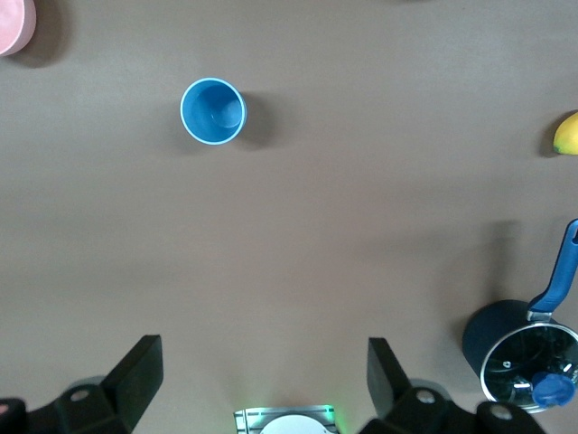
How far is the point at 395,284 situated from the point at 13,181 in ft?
2.144

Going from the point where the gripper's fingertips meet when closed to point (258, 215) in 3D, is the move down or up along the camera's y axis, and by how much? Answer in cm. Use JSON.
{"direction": "up", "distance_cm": 6.4}

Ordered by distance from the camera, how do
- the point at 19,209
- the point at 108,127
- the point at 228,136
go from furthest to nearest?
1. the point at 19,209
2. the point at 108,127
3. the point at 228,136

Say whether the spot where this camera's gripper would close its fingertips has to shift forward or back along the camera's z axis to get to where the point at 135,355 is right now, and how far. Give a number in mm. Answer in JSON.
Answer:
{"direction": "back", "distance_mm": 34}

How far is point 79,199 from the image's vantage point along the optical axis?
0.565 metres

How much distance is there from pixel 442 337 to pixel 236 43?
0.610 metres

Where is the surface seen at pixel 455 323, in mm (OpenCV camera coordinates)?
(300, 191, 633)

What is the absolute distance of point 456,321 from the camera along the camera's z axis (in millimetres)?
632

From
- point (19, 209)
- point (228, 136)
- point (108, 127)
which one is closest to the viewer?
point (228, 136)

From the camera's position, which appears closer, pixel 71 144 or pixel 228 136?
pixel 228 136

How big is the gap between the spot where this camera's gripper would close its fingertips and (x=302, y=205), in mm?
414

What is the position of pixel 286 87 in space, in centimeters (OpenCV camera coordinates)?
(-0.7, -19.4, 51.8)

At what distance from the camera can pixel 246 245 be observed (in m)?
0.588

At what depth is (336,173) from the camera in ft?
1.817

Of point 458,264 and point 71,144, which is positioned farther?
point 458,264

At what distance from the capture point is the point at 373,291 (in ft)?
2.013

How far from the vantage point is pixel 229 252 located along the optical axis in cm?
59.2

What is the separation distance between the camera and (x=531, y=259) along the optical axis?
598 millimetres

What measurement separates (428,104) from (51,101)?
0.570m

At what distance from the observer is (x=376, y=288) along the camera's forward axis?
2.009 ft

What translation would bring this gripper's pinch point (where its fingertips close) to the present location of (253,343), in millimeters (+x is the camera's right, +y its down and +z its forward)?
(-59, 170, 480)

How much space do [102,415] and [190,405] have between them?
2.236ft

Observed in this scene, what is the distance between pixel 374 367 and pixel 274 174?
1.449 feet

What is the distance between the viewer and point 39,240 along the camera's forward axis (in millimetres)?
585

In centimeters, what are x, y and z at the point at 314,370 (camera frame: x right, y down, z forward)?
(4.4, 28.8, 66.1)

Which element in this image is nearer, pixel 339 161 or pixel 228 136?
pixel 228 136

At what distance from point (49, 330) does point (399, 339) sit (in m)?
0.644
